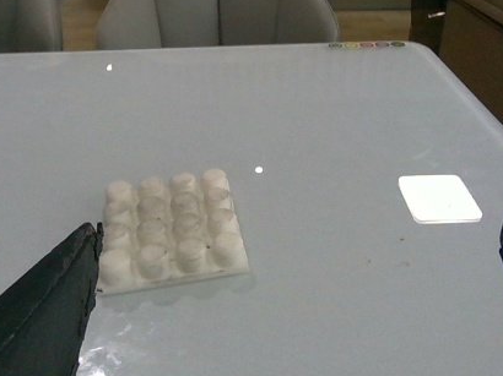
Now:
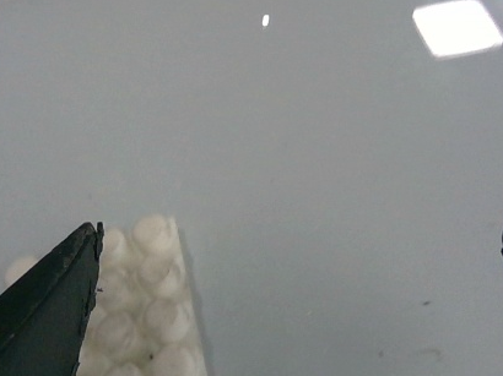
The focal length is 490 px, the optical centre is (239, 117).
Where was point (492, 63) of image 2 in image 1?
[456, 128]
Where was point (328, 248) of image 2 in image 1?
[336, 207]
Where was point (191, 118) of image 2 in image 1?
[240, 133]
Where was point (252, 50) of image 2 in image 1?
[286, 103]
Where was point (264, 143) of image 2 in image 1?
[293, 151]
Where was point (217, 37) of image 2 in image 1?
[260, 93]
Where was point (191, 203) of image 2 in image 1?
[239, 176]
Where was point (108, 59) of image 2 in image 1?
[177, 95]
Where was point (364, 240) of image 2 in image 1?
[362, 206]
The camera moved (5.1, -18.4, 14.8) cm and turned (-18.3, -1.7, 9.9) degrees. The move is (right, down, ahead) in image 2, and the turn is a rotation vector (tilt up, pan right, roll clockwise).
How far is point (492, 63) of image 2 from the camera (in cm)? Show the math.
Same point in image 1: (456, 128)
Lens distortion: small
Without the rotation = (456, 128) rotated by (18.3, 1.7, -9.9) degrees = (471, -76)
Disparity in y = -76 − 63 = -139 px
Pixels from centre = -76 − 117 = -193 px
Depth = (focal length × move down − pixels from centre × move ahead) / disparity = (490 × (-18.4) − (-193) × 14.8) / (-139) = (-9016 − (-2856.4)) / (-139) = -6159.6 / (-139) = 44.3 cm
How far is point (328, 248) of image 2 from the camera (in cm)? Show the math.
Same point in image 1: (336, 207)
Lens distortion: small
Without the rotation = (336, 207) rotated by (18.3, 1.7, -9.9) degrees = (352, 30)
Disparity in y = 30 − 248 = -218 px
Pixels from centre = 30 − 117 = -87 px
Depth = (focal length × move down − pixels from centre × move ahead) / disparity = (490 × (-18.4) − (-87) × 14.8) / (-218) = (-9016 − (-1287.6)) / (-218) = -7728.4 / (-218) = 35.5 cm
